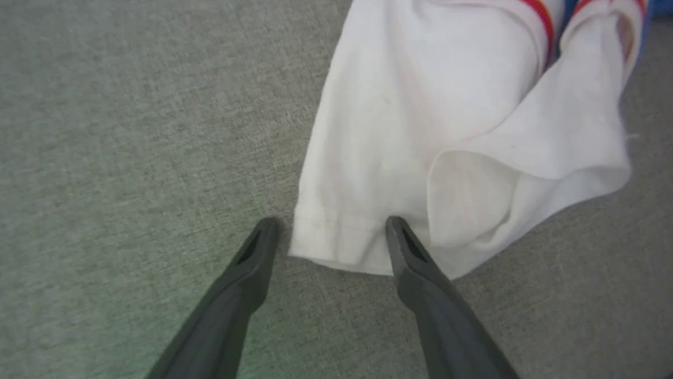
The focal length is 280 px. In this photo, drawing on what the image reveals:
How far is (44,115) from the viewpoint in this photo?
0.323 ft

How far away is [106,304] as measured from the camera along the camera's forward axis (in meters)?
0.089

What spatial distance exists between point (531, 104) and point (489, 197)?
0.033 meters

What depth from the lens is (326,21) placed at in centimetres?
11.2

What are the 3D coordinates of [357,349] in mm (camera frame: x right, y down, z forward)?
(7, 55, 96)

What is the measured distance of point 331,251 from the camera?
0.095 metres

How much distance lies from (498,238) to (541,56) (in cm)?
6.9

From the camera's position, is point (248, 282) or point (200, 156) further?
point (200, 156)

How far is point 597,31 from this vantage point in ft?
0.270

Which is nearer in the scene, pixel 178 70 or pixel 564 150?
pixel 564 150

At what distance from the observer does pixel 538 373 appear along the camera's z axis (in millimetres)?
99

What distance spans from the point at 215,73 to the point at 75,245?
0.247 ft

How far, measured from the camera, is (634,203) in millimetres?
112

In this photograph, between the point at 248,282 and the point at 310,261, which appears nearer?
the point at 248,282

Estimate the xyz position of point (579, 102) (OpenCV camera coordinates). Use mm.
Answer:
(74, -26, 80)

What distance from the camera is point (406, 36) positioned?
0.334 feet

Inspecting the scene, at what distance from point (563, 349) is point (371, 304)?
0.251 ft

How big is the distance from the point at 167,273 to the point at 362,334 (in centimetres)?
6.8

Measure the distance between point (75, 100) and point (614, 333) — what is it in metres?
0.225

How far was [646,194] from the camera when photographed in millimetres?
113

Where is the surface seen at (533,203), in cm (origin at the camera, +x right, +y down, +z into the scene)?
(6.1, 0.4, 8.4)
